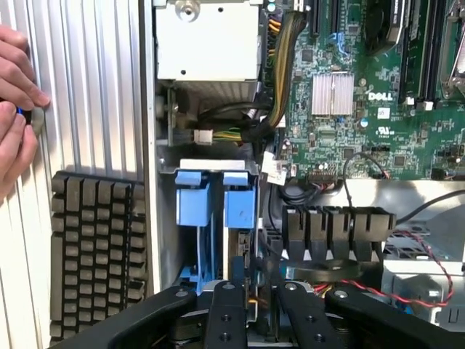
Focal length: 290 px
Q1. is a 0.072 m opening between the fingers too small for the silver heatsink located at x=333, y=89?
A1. No.

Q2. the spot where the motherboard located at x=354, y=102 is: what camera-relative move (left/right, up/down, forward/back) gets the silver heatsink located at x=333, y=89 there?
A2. Right by 0.026 m, down by 0.012 m, forward by 0.007 m.

